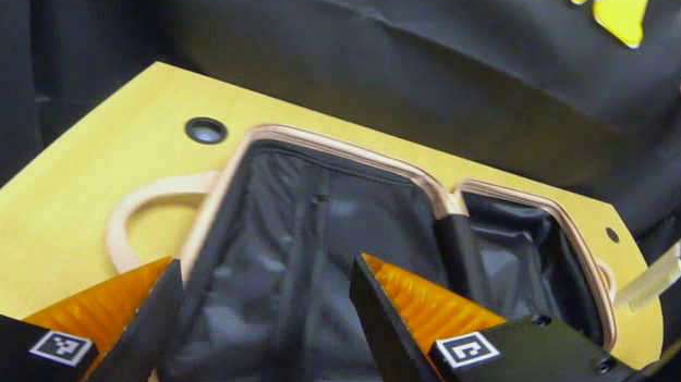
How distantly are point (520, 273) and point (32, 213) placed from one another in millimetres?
495

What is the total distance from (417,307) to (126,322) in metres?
0.09

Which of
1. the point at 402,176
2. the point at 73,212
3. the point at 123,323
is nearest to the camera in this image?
the point at 123,323

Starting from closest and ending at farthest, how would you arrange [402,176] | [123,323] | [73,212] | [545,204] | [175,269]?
1. [123,323]
2. [175,269]
3. [73,212]
4. [402,176]
5. [545,204]

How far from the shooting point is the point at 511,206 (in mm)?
418

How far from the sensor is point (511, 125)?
1.760 feet

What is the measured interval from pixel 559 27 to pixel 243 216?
529 mm

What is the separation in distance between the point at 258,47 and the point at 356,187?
0.29 metres

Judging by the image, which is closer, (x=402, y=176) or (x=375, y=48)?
(x=402, y=176)

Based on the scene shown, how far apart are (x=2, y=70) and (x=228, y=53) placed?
40.6cm

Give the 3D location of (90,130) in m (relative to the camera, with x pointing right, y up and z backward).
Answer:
(-0.259, 0.062, -0.291)

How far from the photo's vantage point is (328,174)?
1.056 feet

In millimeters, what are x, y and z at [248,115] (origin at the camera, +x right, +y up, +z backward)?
(-119, 110, -433)

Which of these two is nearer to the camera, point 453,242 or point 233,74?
point 453,242

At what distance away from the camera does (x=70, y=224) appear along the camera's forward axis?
8.32 inches

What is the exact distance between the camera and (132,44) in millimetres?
430

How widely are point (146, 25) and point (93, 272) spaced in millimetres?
431

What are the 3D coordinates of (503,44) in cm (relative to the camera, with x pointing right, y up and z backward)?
(25.3, 22.5, -43.3)

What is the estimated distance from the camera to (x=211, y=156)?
1.130ft

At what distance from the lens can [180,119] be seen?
37.1 centimetres

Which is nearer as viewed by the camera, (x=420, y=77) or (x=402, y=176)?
(x=402, y=176)

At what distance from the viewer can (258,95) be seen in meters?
0.49

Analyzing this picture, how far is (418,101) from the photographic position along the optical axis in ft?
1.67
